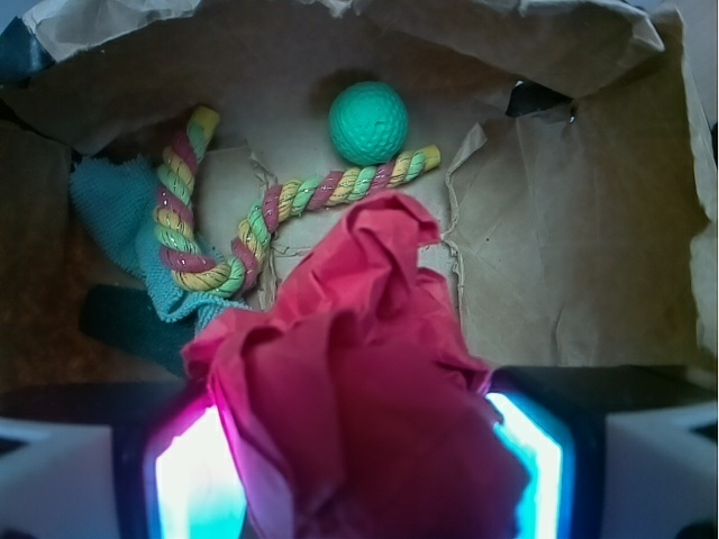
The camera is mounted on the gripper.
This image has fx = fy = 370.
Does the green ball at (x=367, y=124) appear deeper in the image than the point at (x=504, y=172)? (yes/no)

No.

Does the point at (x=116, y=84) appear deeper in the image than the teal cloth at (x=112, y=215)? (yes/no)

No.

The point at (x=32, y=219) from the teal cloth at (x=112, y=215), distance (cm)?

Somewhere around 4.0 centimeters.

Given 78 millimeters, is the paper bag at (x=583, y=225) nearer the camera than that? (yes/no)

No.

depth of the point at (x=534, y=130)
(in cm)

21.3 centimeters.

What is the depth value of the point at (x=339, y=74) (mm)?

Somewhere near 201 millimeters.

